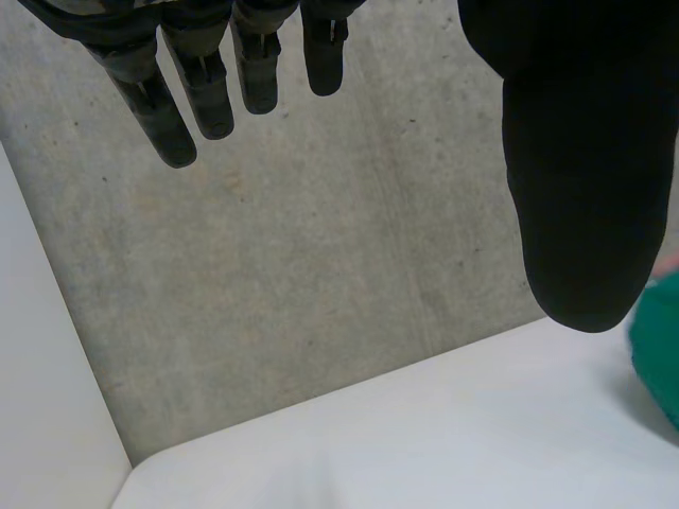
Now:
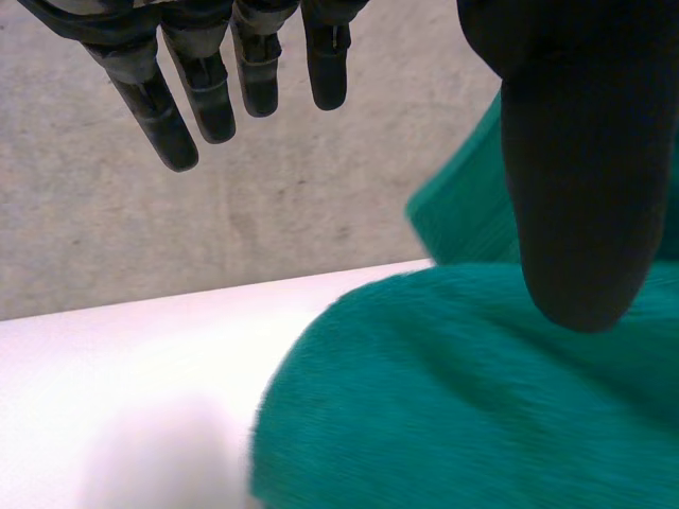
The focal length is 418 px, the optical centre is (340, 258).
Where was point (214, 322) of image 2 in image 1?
[437, 398]
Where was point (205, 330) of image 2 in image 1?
[432, 407]
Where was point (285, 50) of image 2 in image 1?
[441, 143]
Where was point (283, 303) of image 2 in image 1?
[489, 369]
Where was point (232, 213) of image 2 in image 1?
[423, 293]
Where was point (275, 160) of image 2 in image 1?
[450, 238]
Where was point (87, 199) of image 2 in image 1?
[312, 308]
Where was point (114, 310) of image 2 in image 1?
[347, 393]
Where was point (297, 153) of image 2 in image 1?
[468, 226]
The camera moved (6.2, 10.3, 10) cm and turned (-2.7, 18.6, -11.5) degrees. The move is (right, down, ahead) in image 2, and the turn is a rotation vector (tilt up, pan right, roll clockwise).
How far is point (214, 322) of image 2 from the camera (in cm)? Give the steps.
In image 1: (437, 398)
Lens distortion: small
Corrected for the turn = (437, 398) rotated by (2.7, -18.6, 11.5) degrees = (273, 378)
Shift in x = 273 − 214 = 59 px
Pixels from centre = 273 − 340 = -67 px
Depth = (focal length × move right − pixels from centre × move ahead) / shift = (418 × 6.2 − (-67) × 10) / 59 = (2591.6 − (-670)) / 59 = 3261.6 / 59 = 55.3 cm
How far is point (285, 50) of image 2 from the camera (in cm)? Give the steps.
In image 1: (441, 143)
Lens distortion: small
Corrected for the turn = (441, 143) rotated by (2.7, -18.6, 11.5) degrees = (327, 134)
Shift in y = 134 − 50 = 84 px
Pixels from centre = 134 − 258 = -124 px
Depth = (focal length × move down − pixels from centre × move ahead) / shift = (418 × 10.3 − (-124) × 10) / 84 = (4305.4 − (-1240)) / 84 = 5545.4 / 84 = 66.0 cm
